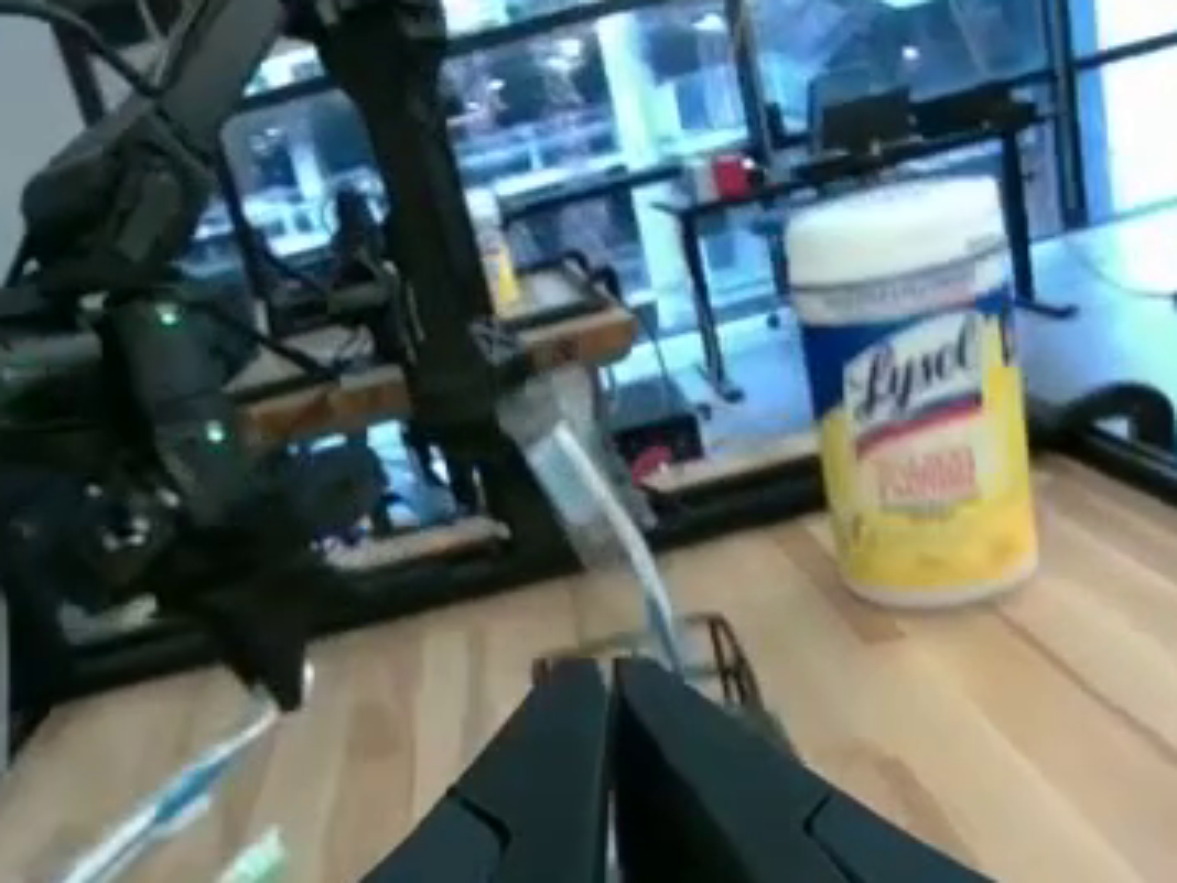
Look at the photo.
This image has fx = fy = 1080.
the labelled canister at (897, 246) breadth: 10.1cm
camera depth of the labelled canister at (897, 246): 51.1cm
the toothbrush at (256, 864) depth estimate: 49.8cm
